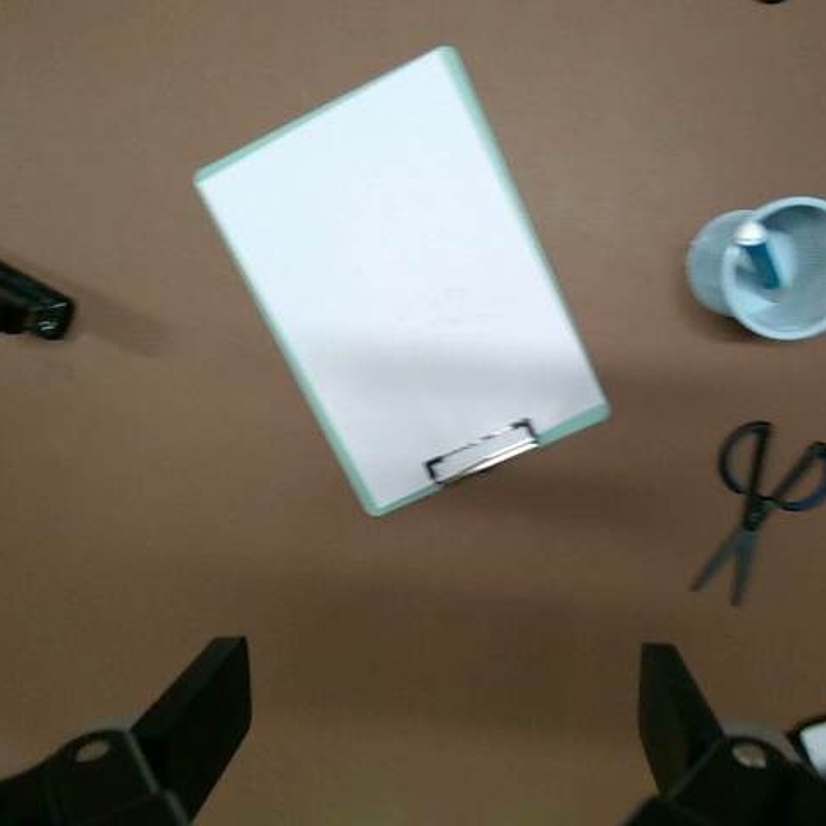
Along the viewing direction, how far away is the white clipboard? Looking through the camera, the white clipboard is about 517 millimetres away.
Tell me the width of the white clipboard in the real world. The span of the white clipboard from edge to edge is 224 millimetres.
